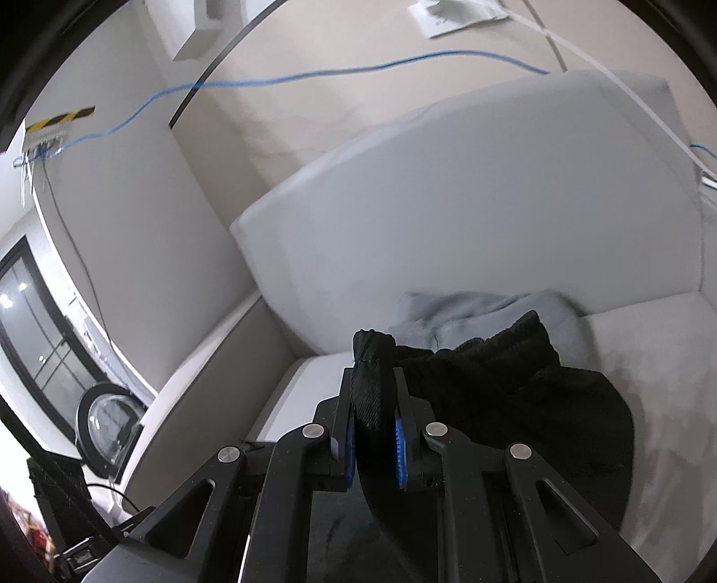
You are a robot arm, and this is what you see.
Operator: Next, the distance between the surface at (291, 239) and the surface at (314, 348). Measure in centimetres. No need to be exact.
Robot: Approx. 30 centimetres.
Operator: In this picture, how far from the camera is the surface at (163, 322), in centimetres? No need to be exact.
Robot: Approx. 62 centimetres.
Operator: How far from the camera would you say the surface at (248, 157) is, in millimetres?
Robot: Approx. 691 millimetres.
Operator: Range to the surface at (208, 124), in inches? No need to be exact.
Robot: Approx. 26 inches.
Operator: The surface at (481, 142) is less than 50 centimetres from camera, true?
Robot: Yes.
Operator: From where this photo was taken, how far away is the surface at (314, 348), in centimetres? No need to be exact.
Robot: Approx. 73 centimetres.
